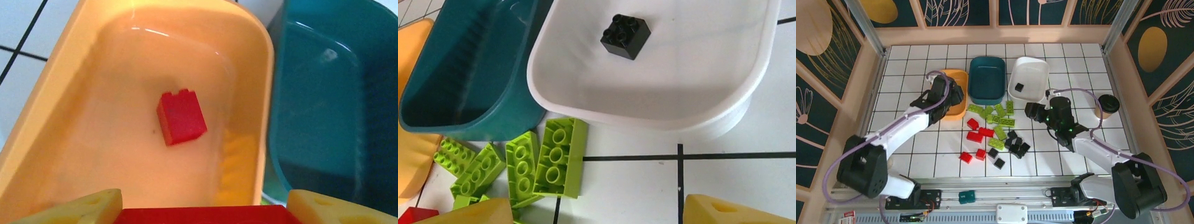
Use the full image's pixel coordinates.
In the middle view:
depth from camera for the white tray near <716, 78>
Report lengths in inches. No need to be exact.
8 inches or so.
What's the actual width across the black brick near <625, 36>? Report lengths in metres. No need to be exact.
Something like 0.04 metres.
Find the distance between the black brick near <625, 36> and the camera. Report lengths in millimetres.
I'd say 234 millimetres.
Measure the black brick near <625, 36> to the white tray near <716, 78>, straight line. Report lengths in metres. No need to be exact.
I get 0.08 metres.
